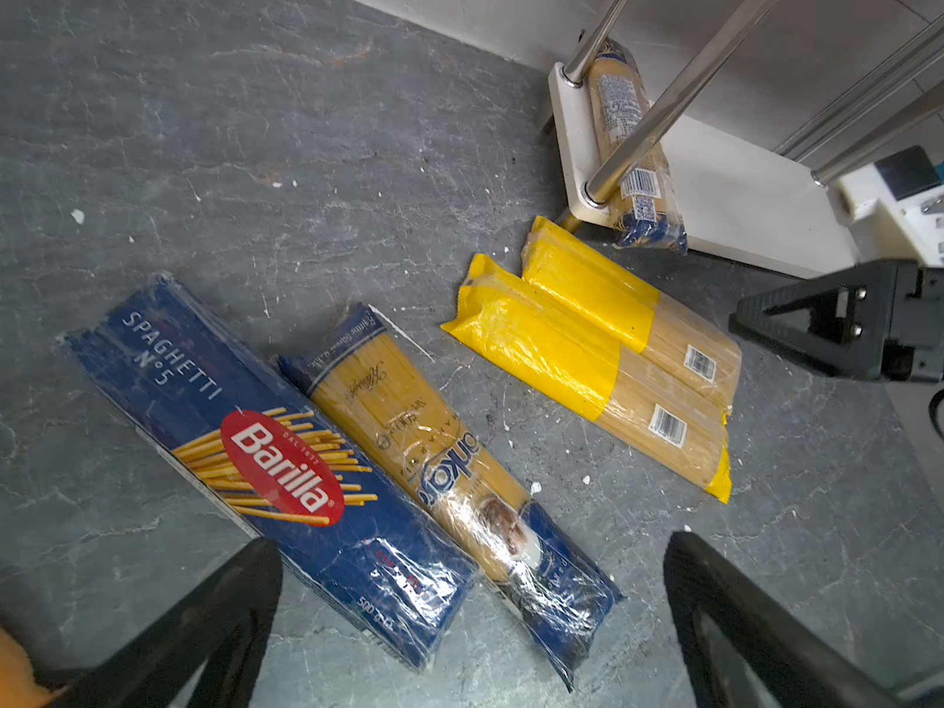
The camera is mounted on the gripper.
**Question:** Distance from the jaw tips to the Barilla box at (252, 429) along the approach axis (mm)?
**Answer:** 120

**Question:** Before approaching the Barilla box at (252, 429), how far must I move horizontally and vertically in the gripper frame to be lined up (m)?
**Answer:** left 0.125, down 0.058

